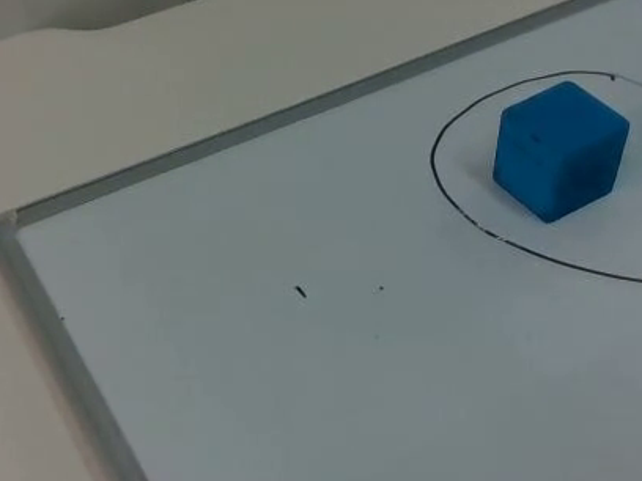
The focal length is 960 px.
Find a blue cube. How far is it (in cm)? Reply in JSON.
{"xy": [564, 139], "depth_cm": 51.8}
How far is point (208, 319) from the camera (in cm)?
51.7
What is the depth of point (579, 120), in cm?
52.8
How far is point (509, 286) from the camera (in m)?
0.52
